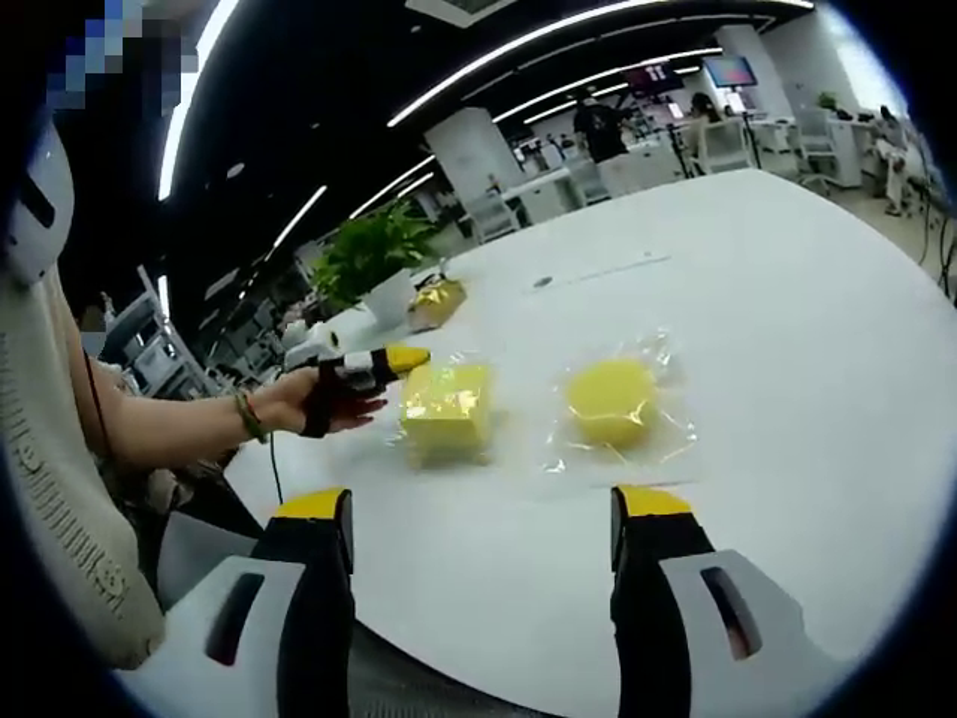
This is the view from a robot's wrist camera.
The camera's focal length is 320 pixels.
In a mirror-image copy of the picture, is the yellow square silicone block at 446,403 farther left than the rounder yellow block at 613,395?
no
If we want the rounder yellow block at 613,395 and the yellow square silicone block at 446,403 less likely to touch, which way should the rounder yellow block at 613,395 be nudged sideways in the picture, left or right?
right
